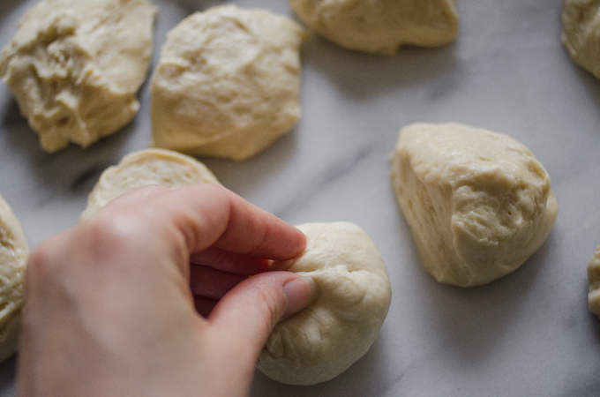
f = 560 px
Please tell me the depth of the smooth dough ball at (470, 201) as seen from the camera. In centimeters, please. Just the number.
18.0
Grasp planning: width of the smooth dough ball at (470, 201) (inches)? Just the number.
2.4
